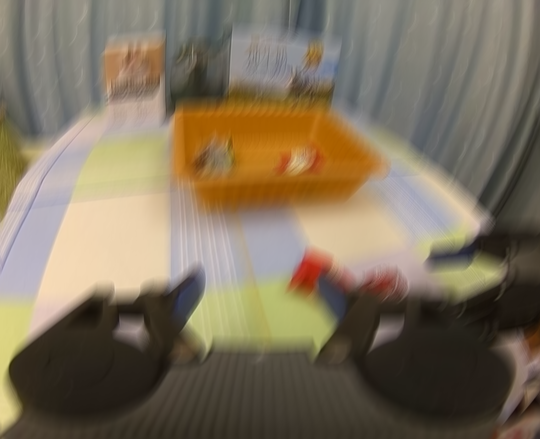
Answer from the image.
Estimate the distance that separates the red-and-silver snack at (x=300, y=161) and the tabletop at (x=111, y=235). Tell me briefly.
Straight line: 27.3 centimetres.
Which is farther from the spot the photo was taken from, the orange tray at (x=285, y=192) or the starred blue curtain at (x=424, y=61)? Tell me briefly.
It's the starred blue curtain.
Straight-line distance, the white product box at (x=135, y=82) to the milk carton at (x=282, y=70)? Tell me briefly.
Close to 33.3 centimetres.
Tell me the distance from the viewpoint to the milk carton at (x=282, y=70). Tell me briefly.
Maybe 53.4 centimetres.
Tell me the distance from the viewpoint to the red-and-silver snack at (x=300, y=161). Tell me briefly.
It's about 37.1 centimetres away.
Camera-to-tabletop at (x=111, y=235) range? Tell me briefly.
Roughly 25.6 centimetres from the viewpoint.
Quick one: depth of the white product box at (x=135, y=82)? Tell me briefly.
It's about 44.2 centimetres away.
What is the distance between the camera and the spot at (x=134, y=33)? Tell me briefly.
Depth: 62.4 centimetres.
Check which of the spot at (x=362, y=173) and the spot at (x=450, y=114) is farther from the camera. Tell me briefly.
The spot at (x=450, y=114) is deeper.
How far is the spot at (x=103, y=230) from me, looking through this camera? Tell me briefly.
Approximately 25.9 centimetres.
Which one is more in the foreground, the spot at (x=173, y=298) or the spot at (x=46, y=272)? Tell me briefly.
The spot at (x=173, y=298) is in front.
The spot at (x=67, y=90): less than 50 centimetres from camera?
No.
